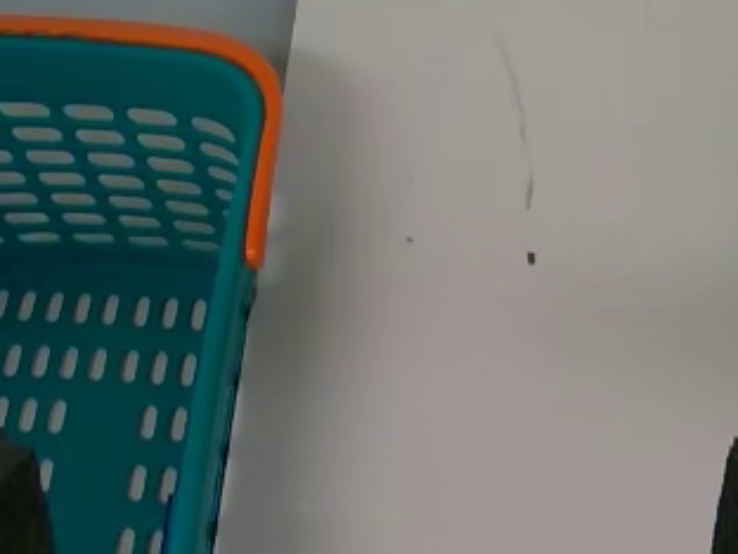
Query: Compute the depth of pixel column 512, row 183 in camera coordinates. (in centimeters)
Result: 45.8cm.
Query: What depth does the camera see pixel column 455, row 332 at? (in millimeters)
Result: 422mm.
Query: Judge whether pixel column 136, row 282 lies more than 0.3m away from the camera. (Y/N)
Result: Y.
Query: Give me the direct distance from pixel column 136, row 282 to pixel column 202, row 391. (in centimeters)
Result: 27.0cm.
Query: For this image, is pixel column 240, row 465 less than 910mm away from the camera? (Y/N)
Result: Y.
